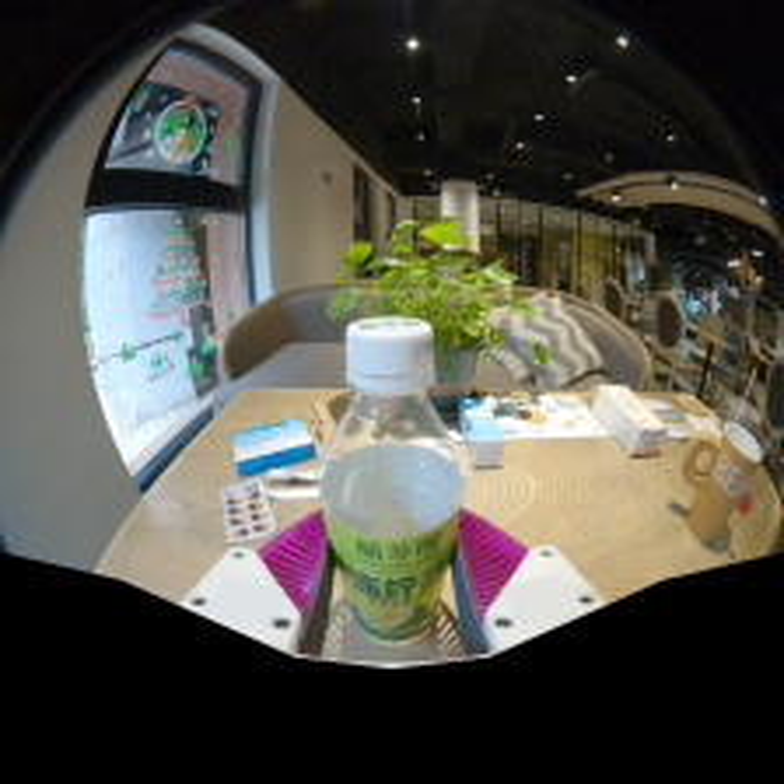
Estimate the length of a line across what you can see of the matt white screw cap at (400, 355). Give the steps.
Physical size ≈ 2.6 cm
Endpoints: (348, 355), (432, 355)
Apparent size = 432 - 348 = 84 px
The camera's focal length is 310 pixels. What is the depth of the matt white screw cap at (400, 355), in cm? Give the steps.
Distance = focal length × physical size / apparent size = 310 × 2.6 / 84 = 9.6 cm
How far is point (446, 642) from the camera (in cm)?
16.4
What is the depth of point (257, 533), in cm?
26.2
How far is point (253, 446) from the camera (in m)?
0.36
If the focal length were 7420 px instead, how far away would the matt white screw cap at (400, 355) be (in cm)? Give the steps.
Distance = focal length × physical size / apparent size = 7420 × 2.6 / 84 = 229.7 cm
